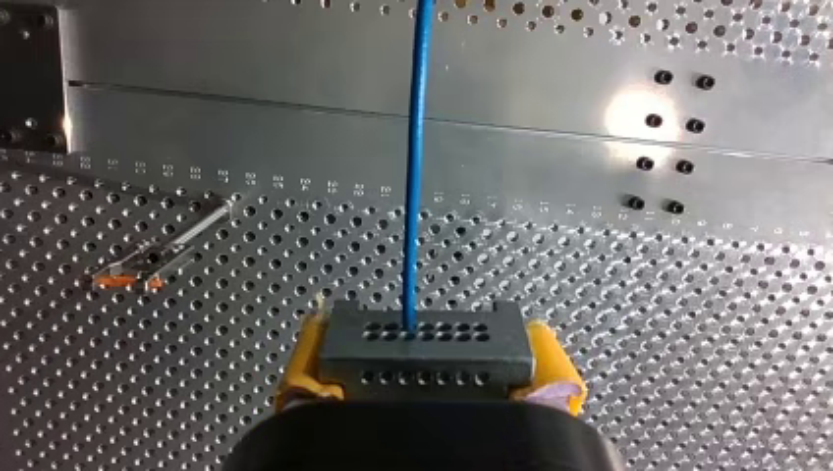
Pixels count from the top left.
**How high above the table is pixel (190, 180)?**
approx. 0 millimetres

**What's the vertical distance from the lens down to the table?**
approx. 434 millimetres

